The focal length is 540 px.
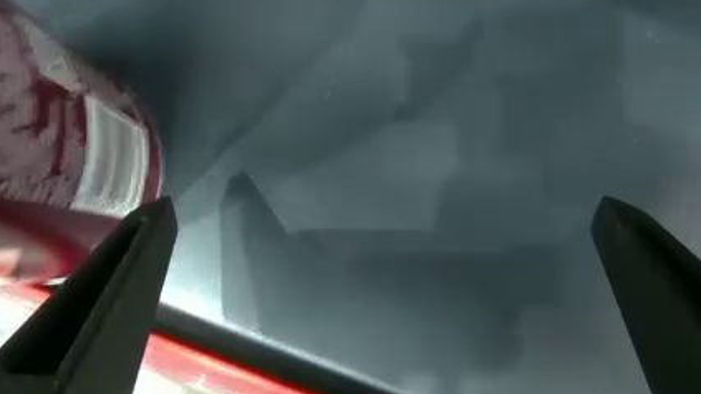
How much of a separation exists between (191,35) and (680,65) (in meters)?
0.149

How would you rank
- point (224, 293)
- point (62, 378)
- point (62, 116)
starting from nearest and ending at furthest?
point (62, 378)
point (62, 116)
point (224, 293)

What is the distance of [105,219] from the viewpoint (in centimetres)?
12.8

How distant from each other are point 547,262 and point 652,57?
72 mm

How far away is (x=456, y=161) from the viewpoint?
0.165 m

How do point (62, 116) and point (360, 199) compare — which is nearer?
point (62, 116)

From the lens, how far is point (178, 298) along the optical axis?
15.7cm

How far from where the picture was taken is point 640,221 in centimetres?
11.2

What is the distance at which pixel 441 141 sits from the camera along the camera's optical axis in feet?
0.545

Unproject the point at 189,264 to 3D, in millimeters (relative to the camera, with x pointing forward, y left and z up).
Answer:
(158, 47, -20)

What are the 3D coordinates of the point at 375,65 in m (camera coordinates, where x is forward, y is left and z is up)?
(0.168, -0.007, 0.039)

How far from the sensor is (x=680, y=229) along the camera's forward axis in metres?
0.166

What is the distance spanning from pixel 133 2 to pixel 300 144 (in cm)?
6.6

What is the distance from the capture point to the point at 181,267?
0.158 meters

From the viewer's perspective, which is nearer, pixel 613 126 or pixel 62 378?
pixel 62 378

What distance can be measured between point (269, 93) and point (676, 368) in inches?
4.85

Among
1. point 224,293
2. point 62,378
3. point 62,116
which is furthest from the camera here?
point 224,293

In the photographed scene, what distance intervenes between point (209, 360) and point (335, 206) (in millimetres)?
58

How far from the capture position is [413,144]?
16.5cm

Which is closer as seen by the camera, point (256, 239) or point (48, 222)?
point (48, 222)

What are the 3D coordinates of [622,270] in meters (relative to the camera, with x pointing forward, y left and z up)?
(0.114, -0.056, -0.016)

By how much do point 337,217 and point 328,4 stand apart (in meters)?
0.065

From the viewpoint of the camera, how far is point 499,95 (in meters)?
0.169
